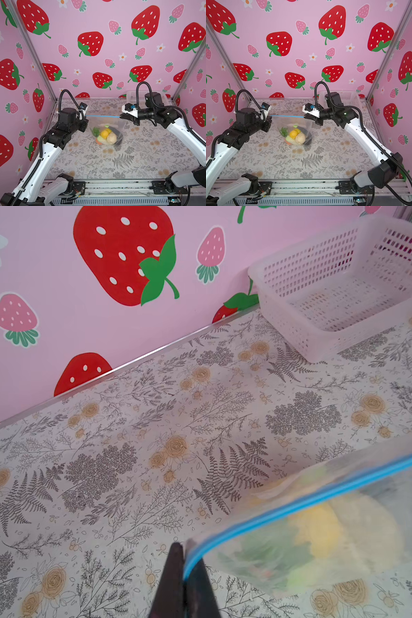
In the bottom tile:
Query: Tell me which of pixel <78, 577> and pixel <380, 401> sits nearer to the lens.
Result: Pretty sure it's pixel <78, 577>.
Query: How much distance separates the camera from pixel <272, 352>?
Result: It's about 540mm away.
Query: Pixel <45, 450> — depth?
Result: Somewhere near 455mm.
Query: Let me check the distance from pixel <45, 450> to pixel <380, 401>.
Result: That's roughly 663mm.
